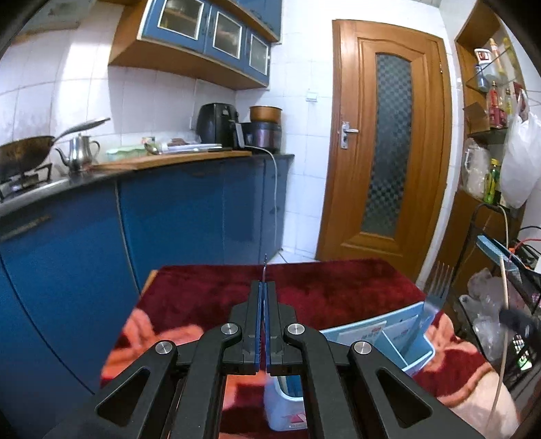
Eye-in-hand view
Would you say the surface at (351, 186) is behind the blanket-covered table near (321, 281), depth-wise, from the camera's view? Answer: yes
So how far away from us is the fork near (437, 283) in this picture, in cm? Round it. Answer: 105 cm
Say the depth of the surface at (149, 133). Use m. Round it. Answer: 0.95 m
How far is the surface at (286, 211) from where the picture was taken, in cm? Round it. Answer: 166 cm
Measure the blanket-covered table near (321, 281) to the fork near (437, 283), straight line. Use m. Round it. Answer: 1.25 m
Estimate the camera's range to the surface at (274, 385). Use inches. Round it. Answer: 5 in
